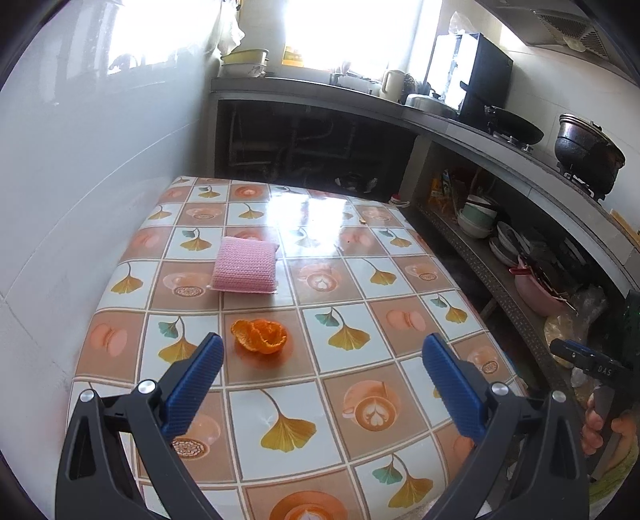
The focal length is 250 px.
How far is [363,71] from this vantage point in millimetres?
1305

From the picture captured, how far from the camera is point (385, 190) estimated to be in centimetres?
142.0

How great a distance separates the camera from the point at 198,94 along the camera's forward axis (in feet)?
2.22

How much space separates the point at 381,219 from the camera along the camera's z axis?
57.4cm

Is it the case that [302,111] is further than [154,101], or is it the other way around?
[302,111]

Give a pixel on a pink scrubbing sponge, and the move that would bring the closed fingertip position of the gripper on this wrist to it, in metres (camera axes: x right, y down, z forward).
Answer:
[245, 266], offset (-0.099, -0.038, 0.185)

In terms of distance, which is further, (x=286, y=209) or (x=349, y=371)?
(x=286, y=209)

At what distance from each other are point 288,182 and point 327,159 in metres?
0.30

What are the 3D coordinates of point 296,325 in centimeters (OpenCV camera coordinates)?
(-2.8, 7.1, 29.6)

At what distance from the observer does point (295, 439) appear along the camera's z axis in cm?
18.8

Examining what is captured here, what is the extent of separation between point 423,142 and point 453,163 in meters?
0.20

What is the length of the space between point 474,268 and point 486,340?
0.60 metres

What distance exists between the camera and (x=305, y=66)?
1.24m

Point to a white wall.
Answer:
[80,180]

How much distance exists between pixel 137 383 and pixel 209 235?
28.2 centimetres

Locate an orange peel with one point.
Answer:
(260,336)

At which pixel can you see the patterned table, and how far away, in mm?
(360,288), 371 mm

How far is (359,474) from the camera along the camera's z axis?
0.17 m

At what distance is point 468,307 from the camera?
383mm

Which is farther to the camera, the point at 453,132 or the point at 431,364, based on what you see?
the point at 453,132

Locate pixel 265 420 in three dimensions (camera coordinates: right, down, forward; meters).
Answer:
(-0.052, 0.145, 0.198)
